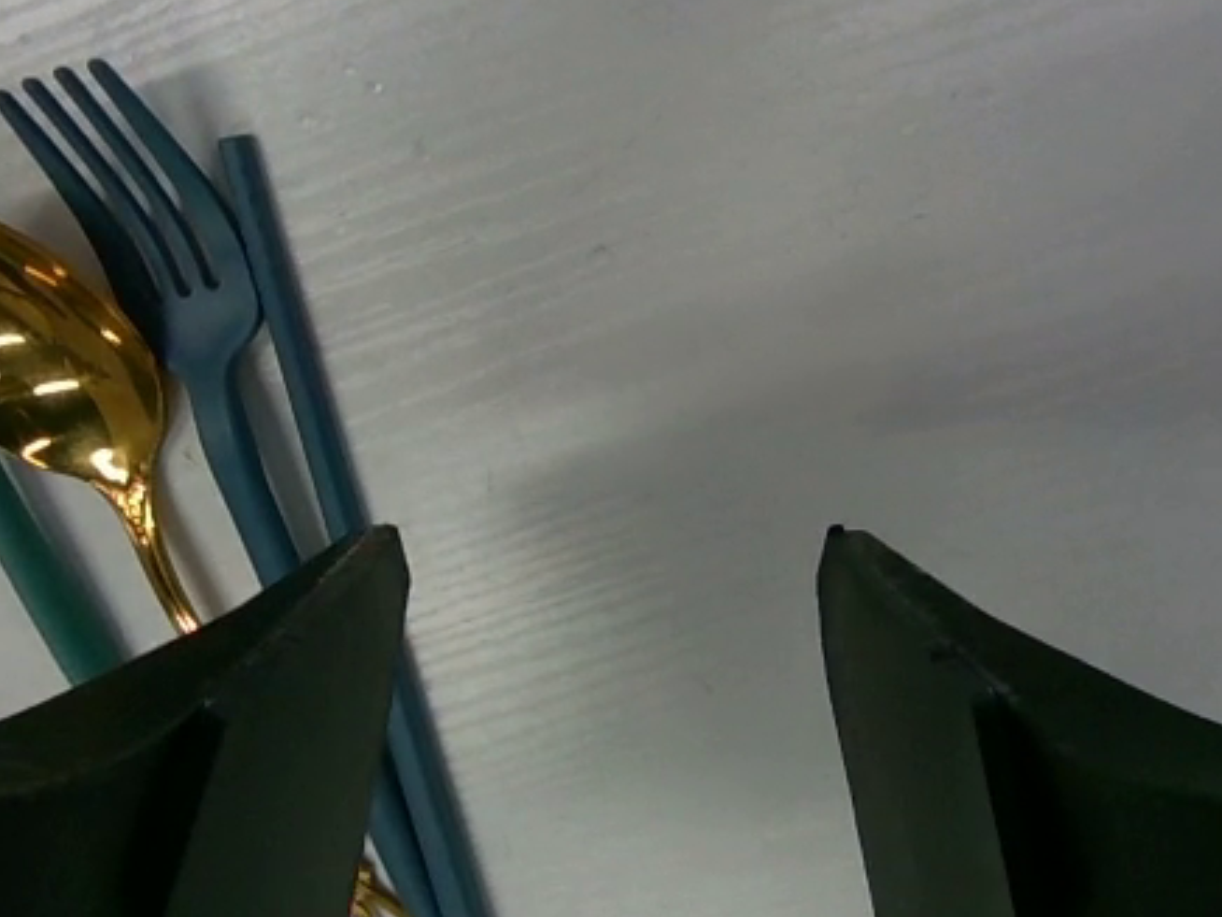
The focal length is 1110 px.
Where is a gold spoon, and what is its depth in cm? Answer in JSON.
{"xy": [35, 360], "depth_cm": 15.5}
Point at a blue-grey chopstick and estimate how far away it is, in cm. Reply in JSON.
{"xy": [413, 747], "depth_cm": 18.9}
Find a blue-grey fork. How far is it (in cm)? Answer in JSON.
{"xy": [177, 270], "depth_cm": 16.4}
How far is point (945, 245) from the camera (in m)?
0.158
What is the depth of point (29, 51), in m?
0.159
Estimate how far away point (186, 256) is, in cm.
16.3
